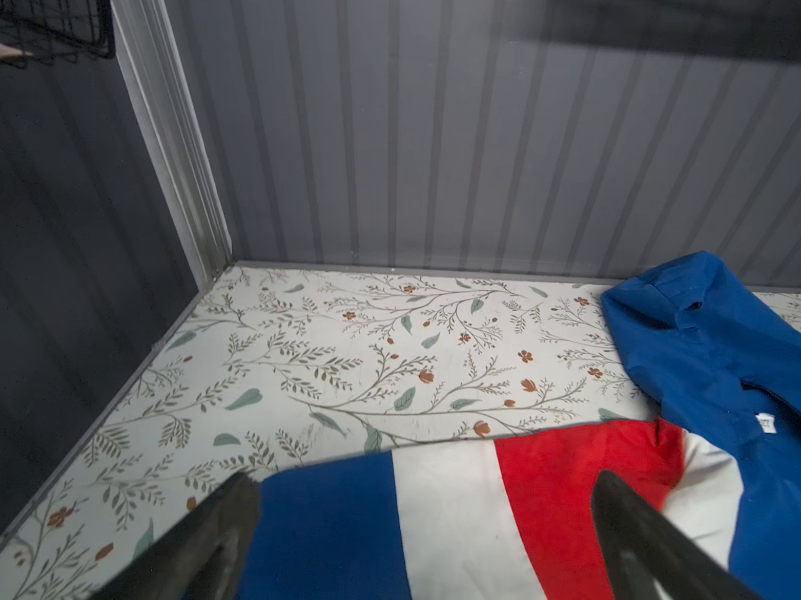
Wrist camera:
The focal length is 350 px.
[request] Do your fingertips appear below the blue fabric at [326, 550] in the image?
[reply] No.
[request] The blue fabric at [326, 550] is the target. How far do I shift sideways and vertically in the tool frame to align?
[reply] Go 6 cm left and 16 cm down.
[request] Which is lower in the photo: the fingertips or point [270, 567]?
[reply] Point [270, 567] is lower in the photo.
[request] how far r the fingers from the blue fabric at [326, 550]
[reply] It measures 19 cm.
